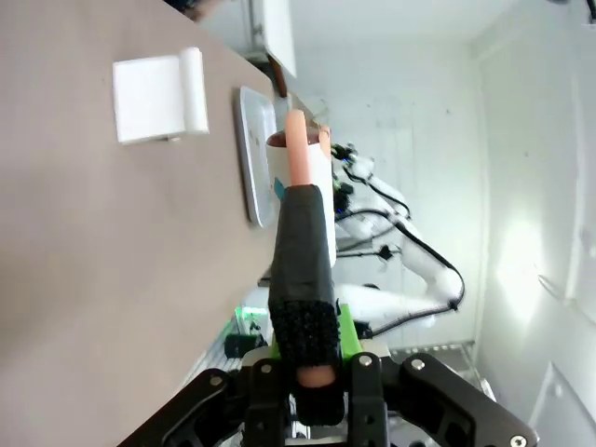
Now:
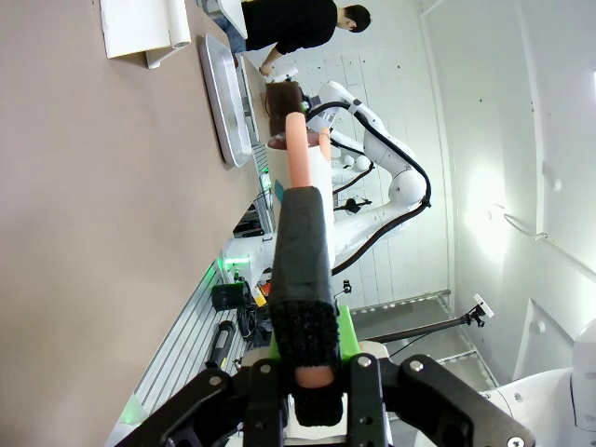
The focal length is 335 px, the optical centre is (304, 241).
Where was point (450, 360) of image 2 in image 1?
hidden
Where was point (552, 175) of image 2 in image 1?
[589, 241]
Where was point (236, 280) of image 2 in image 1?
[251, 329]
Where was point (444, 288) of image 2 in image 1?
[469, 338]
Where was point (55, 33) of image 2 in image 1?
[57, 129]
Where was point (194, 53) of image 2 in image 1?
[227, 109]
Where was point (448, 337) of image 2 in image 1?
hidden
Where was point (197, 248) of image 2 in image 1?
[207, 319]
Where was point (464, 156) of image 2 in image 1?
[503, 209]
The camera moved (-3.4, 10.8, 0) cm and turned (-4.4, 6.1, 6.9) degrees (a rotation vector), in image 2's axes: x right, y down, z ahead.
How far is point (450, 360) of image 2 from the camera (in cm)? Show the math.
Match in image 1: hidden, so can't triangulate
Depth ≈ 336.7 cm
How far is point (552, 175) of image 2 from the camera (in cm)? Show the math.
Match in image 1: (589, 241)
Lens distortion: too large to triangulate
Depth ≈ 195.5 cm
